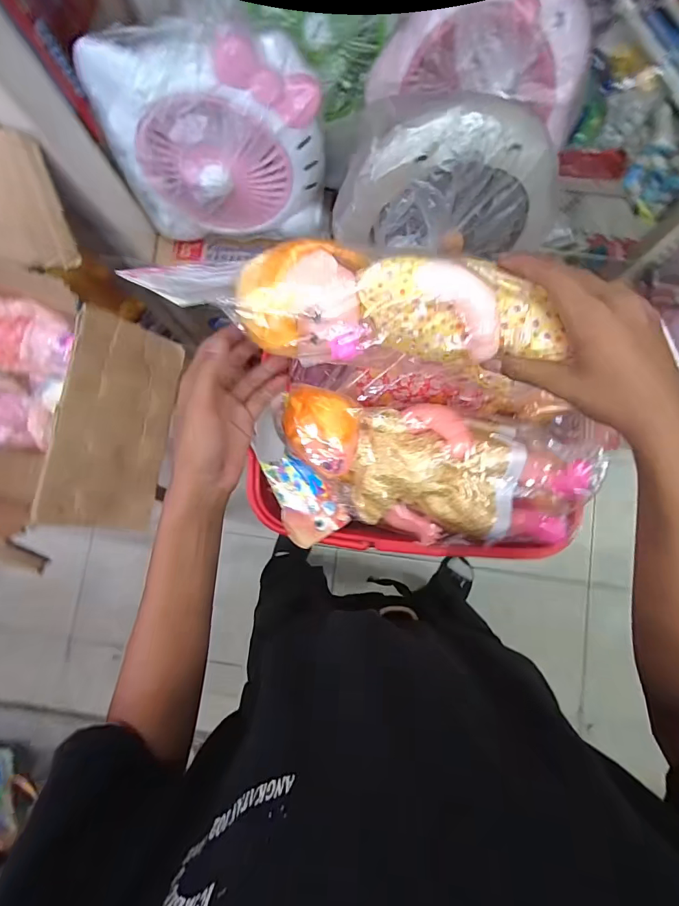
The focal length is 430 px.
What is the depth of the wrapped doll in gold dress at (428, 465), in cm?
45.7
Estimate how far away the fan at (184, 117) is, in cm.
51.0
